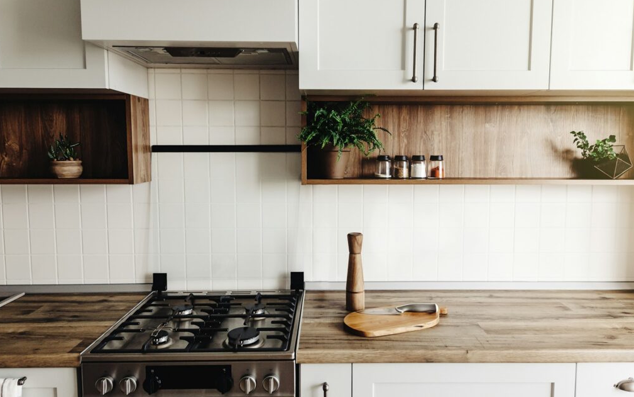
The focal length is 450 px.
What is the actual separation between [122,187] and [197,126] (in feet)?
1.45

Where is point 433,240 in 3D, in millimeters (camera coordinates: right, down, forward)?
(538, 195, 2081)

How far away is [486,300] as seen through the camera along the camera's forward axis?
76.4 inches

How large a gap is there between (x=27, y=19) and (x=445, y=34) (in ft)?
4.94

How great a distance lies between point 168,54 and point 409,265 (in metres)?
1.37

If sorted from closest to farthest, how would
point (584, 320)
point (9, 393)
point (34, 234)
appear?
1. point (9, 393)
2. point (584, 320)
3. point (34, 234)

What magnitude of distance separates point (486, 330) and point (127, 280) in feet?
5.14

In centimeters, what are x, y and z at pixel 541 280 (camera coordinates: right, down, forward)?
(105, 38, 209)

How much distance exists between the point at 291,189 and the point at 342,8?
0.80 m

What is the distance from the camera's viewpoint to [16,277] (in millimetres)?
2086

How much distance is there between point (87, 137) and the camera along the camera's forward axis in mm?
1991

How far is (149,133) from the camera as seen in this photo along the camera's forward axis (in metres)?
2.03

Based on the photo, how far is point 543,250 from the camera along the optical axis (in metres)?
2.08

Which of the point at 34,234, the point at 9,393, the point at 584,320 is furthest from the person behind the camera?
the point at 34,234

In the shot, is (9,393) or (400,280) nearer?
(9,393)

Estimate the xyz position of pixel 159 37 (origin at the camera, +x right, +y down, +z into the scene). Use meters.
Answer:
(-0.53, -0.54, 1.51)

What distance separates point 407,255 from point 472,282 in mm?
329

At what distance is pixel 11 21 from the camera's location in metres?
1.61

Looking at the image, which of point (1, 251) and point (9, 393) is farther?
point (1, 251)

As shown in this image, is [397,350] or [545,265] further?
[545,265]

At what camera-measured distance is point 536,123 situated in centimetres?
202

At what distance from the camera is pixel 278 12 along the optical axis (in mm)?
1517

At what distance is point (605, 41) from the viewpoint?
5.37 feet
